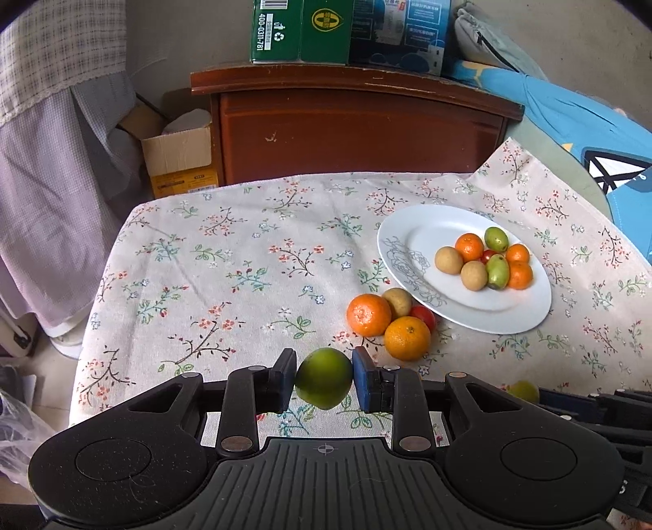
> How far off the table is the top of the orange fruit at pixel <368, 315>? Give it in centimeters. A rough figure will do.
around 3 centimeters
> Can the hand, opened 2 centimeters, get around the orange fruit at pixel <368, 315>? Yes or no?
no
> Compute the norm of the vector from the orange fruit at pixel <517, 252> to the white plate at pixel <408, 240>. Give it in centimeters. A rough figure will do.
around 13 centimeters
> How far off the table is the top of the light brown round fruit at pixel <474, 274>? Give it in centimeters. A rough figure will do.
around 3 centimeters
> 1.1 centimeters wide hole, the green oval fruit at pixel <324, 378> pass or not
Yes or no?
no
